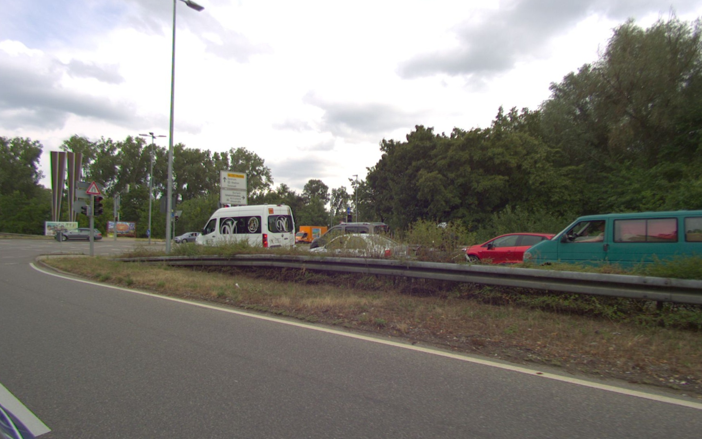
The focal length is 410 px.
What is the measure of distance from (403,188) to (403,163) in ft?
9.57

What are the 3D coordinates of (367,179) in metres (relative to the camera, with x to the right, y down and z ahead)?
(2.19, -5.11, 53.65)

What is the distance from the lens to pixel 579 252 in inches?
387

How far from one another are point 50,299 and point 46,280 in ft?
12.7

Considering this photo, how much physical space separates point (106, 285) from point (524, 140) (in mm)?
32721

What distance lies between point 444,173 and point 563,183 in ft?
30.6

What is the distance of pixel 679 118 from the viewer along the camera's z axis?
27.4 m

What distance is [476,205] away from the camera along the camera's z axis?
36539 mm

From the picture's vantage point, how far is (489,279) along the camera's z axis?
269 inches

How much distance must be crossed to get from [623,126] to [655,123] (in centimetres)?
181

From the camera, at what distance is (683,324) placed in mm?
5202

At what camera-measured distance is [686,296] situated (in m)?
5.16

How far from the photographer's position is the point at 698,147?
96.9ft

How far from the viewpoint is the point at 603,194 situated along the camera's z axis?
31385 millimetres

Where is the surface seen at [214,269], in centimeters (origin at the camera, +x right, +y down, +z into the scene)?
(-422, 150, 1233)

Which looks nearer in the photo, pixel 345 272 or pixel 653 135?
pixel 345 272

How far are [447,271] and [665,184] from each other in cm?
2636

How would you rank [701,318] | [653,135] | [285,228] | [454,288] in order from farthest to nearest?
[653,135], [285,228], [454,288], [701,318]

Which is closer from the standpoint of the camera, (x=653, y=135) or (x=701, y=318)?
(x=701, y=318)

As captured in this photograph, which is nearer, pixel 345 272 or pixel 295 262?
pixel 345 272

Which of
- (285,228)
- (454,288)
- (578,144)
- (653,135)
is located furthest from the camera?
(578,144)

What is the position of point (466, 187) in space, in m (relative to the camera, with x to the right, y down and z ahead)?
(9.50, -2.56, 34.03)

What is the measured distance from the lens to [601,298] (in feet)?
19.7
